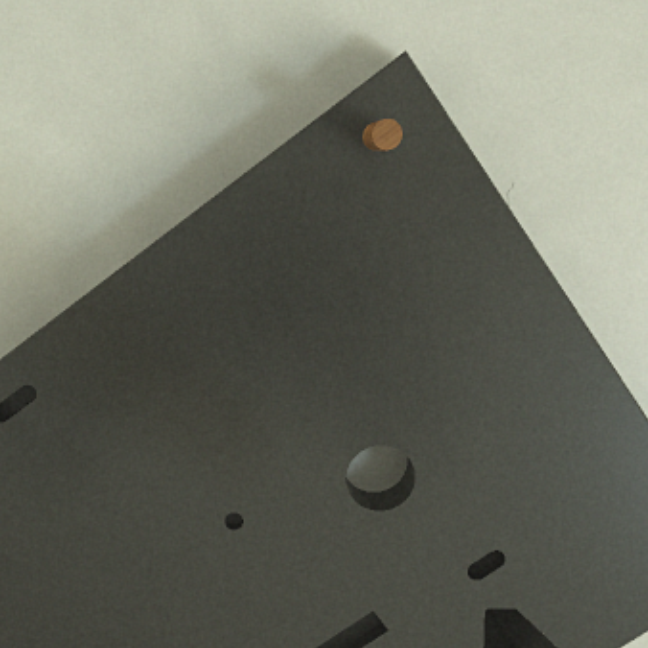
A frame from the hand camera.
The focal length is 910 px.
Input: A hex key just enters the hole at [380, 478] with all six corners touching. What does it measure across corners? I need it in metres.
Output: 0.016 m
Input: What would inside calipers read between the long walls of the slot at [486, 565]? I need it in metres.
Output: 0.005 m
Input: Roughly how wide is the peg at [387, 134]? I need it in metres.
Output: 0.006 m
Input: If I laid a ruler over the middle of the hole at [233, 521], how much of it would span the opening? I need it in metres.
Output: 0.004 m
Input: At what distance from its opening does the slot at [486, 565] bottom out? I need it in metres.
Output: 0.004 m
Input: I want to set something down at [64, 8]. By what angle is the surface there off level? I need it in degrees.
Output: 0 deg
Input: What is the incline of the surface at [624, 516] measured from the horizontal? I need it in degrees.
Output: 0 deg
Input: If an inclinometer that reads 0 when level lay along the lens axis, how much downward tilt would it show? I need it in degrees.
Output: 79 deg
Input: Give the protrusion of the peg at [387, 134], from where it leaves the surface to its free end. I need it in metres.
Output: 0.018 m
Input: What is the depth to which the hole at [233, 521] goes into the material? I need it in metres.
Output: 0.003 m
